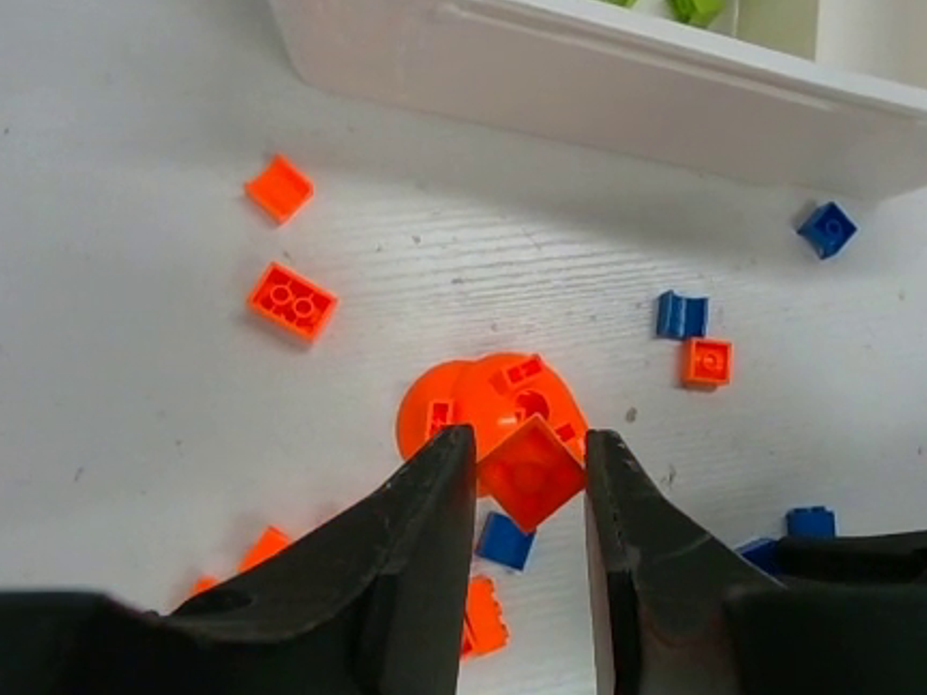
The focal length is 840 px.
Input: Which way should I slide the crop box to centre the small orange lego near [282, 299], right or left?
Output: left
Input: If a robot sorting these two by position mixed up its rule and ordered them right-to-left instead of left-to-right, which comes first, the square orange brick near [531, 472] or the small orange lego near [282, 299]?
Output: the square orange brick
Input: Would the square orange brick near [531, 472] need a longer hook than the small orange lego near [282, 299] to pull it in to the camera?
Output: no
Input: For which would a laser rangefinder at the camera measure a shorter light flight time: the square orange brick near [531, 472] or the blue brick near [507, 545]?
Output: the square orange brick
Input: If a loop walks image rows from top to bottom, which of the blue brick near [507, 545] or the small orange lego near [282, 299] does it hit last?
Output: the blue brick
